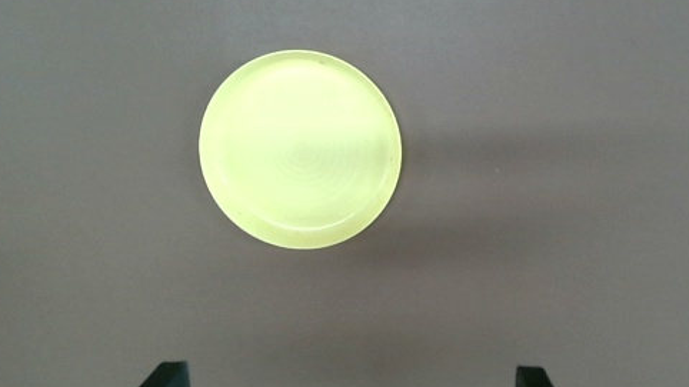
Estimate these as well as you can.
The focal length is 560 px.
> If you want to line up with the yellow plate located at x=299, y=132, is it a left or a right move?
Pretty sure it's left.
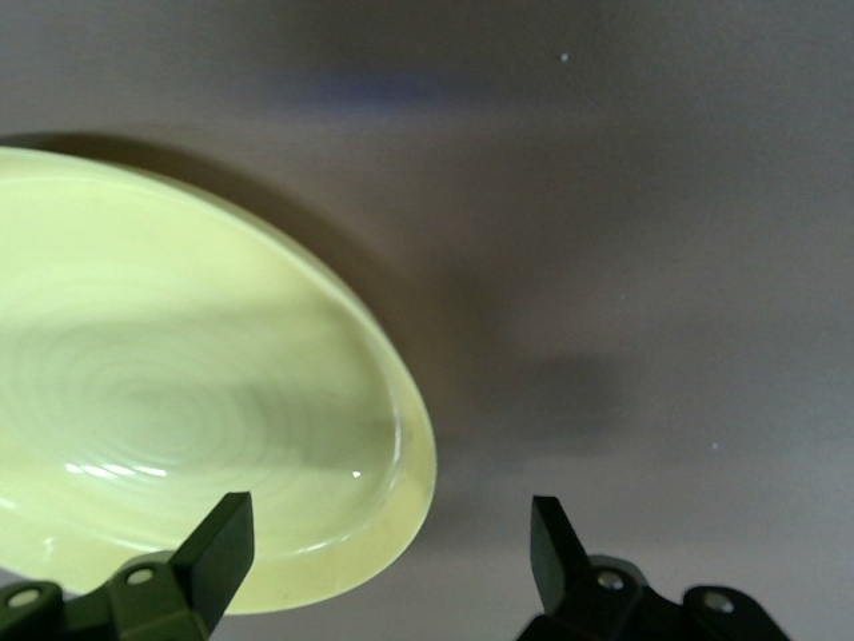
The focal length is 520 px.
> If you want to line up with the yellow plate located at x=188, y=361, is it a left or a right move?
Pretty sure it's left.
